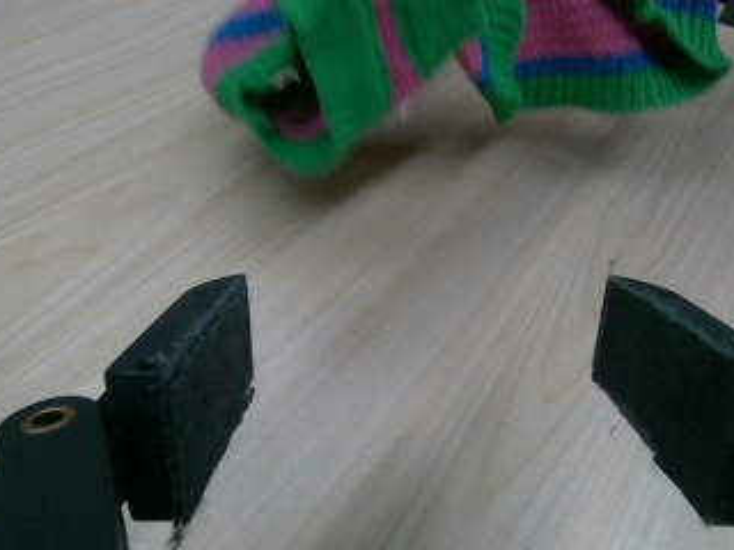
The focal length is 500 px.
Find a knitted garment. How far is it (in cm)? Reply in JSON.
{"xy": [315, 63], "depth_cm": 17.1}
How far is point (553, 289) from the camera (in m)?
0.196
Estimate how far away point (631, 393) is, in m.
0.087
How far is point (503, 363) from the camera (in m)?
0.175
